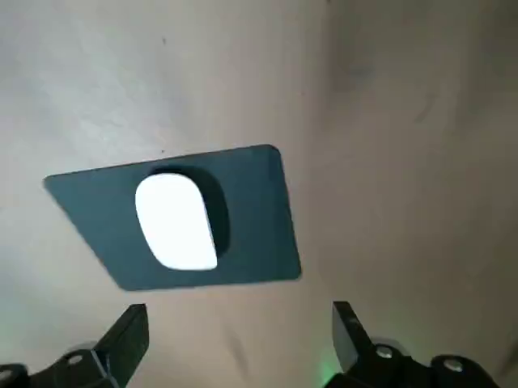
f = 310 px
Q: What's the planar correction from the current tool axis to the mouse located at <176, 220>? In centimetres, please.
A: 6.2 cm left and 2.1 cm up
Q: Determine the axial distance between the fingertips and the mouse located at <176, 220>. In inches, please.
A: 4.4 in
